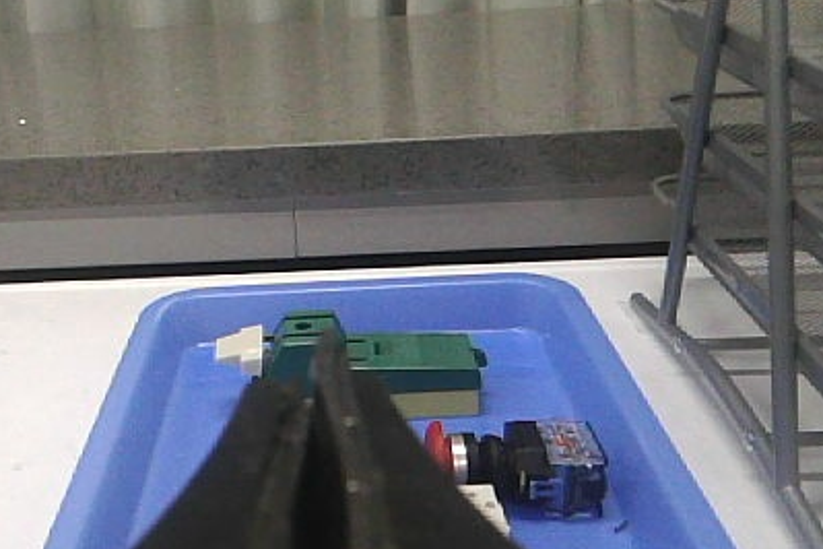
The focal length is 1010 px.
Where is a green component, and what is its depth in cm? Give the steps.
Pixel: (428, 370)
Edge pixels: (270, 347), (480, 382)
Apparent size = √((480 - 270)² + (382 - 347)²) = 213 px
True size ≈ 10.9 cm
Depth = focal length × true size / apparent size = 1010 × 10.9 / 213 = 51.7 cm
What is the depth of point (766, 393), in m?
0.538
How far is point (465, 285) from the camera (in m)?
0.619
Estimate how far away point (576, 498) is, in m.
0.436
